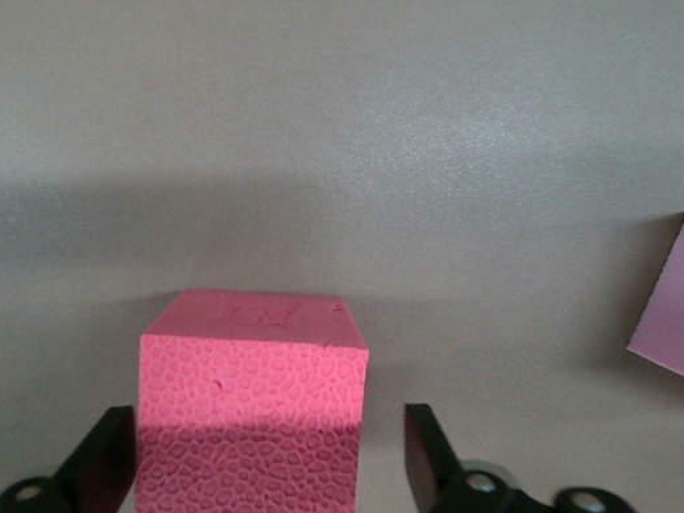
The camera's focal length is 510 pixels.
Up or down relative to the camera picture to get the arm pointing at the red cube at (253, 364)?
up
For this image, determine the depth of the red cube at (253, 364). [centimetres] A rough figure will do.
about 13 centimetres
